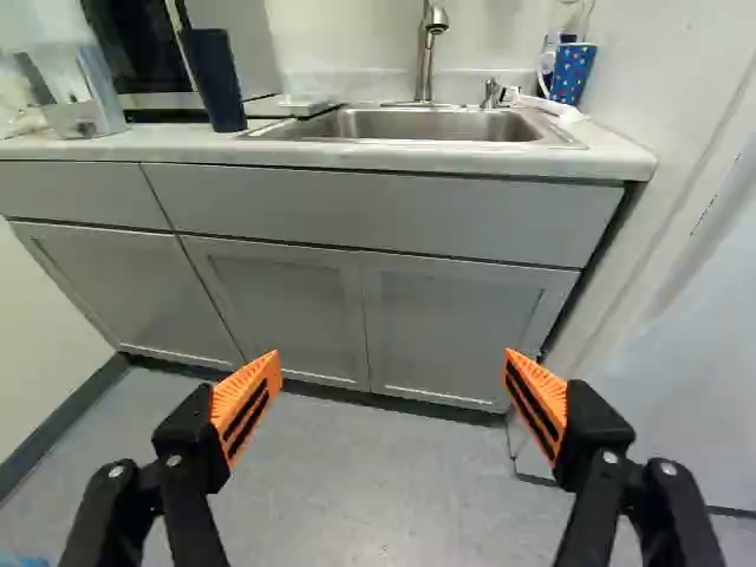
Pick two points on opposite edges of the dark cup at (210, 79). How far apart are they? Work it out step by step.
Physical size ≈ 7.7 cm
Edge pixels: (195, 83), (236, 74)
Size in the image = sqrt((236 - 195)^2 + (83 - 74)^2) = 42 px
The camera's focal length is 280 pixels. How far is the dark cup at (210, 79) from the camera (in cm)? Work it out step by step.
Distance from the camera = focal length * physical size / size in the image = 280 * 7.7 / 42 = 51.3 cm
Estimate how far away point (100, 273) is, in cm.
83.9
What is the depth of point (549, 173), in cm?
43.9
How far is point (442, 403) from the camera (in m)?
0.907
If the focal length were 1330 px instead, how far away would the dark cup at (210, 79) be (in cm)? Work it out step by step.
Distance from the camera = focal length * physical size / size in the image = 1330 * 7.7 / 42 = 243.8 cm
